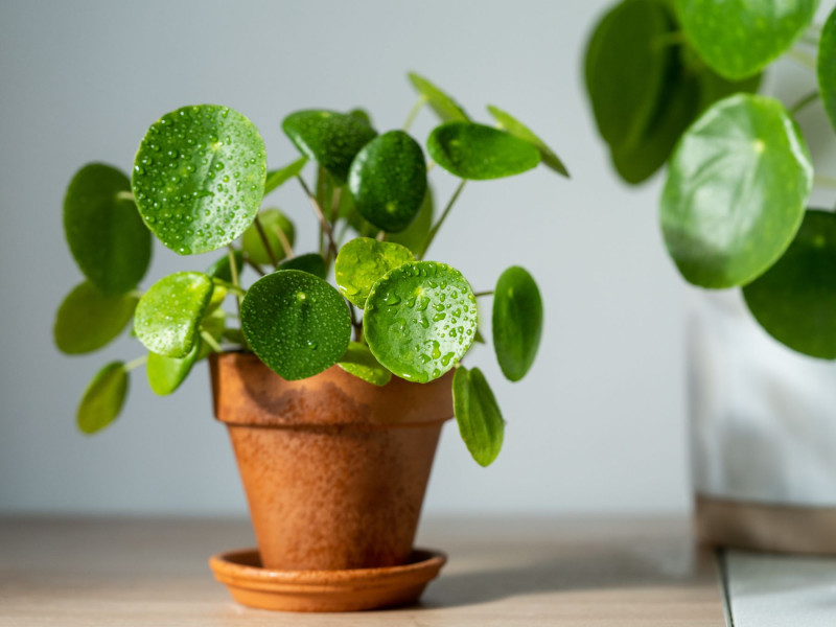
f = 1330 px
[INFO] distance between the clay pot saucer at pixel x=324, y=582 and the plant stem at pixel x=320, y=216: 0.16 m
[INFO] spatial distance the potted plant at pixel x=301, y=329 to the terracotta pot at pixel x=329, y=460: 0.07 m
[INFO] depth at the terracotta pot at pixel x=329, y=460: 0.58 m
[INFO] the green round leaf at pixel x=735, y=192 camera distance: 0.60 m
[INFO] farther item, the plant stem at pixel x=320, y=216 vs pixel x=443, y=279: The plant stem at pixel x=320, y=216
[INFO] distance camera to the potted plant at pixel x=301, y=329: 0.53 m
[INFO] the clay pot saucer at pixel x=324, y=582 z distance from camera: 0.57 m
